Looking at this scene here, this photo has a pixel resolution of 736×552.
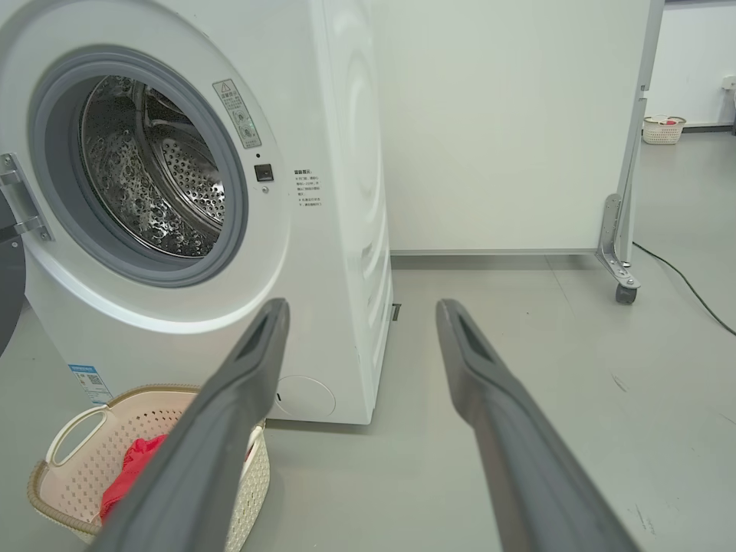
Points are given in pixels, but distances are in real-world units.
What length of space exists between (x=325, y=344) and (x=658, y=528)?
0.525m

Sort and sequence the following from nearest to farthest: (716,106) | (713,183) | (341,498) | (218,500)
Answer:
(218,500) < (341,498) < (713,183) < (716,106)

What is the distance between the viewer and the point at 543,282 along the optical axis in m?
1.097

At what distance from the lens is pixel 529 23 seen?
87.5 centimetres

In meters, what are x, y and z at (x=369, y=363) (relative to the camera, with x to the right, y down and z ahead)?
(-0.002, 0.150, 0.646)

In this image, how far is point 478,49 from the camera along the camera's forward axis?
2.997 feet

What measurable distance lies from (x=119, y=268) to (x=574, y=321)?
970 mm

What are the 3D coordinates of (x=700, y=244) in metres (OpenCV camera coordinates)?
(1.042, -0.100, 1.222)

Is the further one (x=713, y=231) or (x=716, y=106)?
(x=716, y=106)

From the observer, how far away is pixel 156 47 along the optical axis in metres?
0.433

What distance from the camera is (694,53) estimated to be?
264.8cm

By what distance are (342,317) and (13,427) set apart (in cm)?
80.8

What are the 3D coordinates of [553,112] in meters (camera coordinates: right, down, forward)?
(0.442, -0.394, 0.952)

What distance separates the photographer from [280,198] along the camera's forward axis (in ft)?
1.605

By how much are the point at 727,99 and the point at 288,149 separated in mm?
3621

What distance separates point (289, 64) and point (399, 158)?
66.3 centimetres

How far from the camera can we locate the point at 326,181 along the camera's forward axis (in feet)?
1.502

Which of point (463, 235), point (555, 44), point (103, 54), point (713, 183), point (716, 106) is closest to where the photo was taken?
point (103, 54)

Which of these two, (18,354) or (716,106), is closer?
(18,354)

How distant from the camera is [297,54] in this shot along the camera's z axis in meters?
0.408

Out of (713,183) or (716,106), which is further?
(716,106)

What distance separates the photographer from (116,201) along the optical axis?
625 millimetres

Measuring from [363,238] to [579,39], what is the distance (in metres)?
0.701
